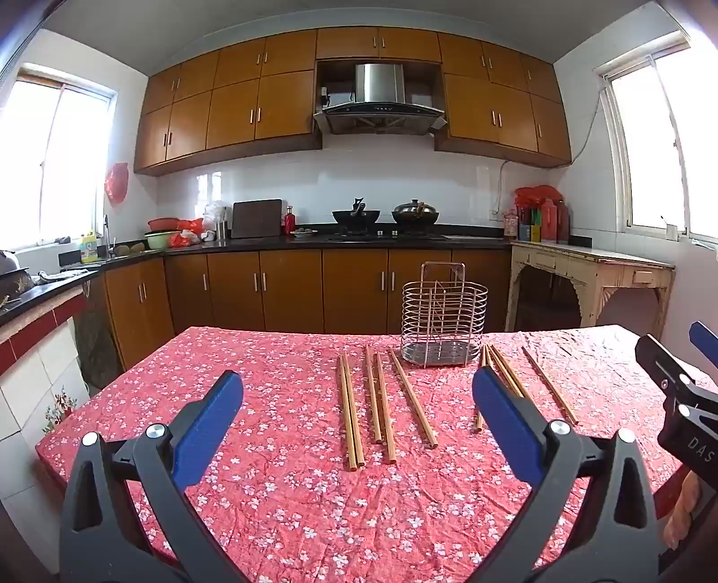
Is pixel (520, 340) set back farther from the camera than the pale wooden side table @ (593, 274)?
no
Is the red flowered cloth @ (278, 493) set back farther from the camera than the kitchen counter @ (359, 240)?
no
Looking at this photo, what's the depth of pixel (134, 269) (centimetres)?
The range from the camera to pixel (134, 269) is 125 cm.
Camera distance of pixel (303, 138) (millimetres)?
In this image, the depth of pixel (303, 138) is roughly 1637 mm.
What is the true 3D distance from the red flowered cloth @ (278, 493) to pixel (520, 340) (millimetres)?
The Euclidean distance from the red flowered cloth @ (278, 493) to pixel (520, 340) measures 551 mm.
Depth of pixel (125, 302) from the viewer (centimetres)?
From the lens, pixel (125, 302) is about 116 cm away.
